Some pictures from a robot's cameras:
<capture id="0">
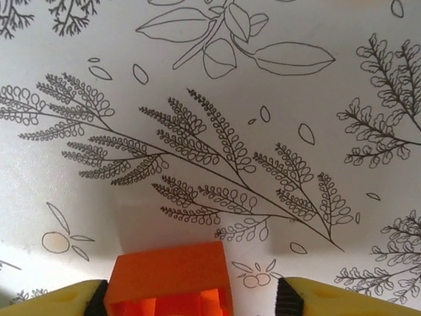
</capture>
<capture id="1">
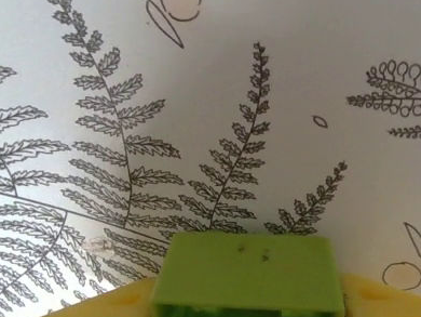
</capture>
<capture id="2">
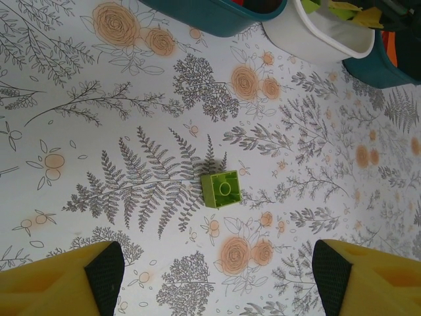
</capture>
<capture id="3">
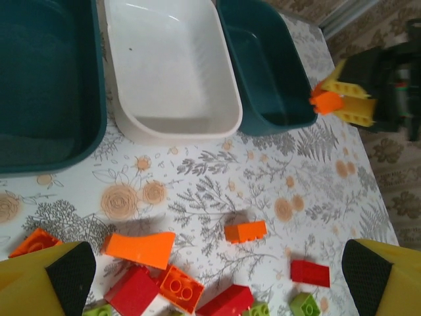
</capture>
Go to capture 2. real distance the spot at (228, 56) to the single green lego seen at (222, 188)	15.0 centimetres
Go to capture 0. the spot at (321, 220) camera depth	10.3 centimetres
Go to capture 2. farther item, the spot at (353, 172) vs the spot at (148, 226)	The spot at (353, 172)
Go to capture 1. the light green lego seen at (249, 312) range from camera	7.9 centimetres
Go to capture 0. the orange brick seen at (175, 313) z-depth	8.3 centimetres
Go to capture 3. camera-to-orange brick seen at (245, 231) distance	32.9 centimetres
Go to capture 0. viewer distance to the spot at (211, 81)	8.8 centimetres
